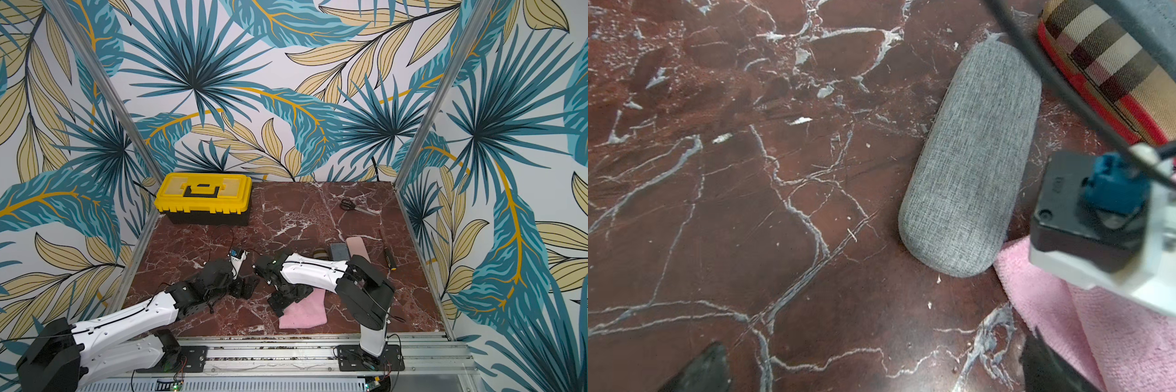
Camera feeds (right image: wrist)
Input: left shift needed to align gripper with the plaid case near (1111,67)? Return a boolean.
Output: False
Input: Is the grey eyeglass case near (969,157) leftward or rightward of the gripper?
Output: Right, that's it.
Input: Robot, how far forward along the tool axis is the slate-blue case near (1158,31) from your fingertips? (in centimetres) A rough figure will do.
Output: About 22 centimetres along the axis.
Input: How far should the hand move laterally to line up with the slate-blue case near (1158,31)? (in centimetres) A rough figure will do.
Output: Approximately 24 centimetres to the right.
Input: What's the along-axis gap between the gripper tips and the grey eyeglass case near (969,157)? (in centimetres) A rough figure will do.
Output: That'd be 11 centimetres.
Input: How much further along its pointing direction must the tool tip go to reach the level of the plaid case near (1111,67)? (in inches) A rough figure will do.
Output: Close to 7 inches.
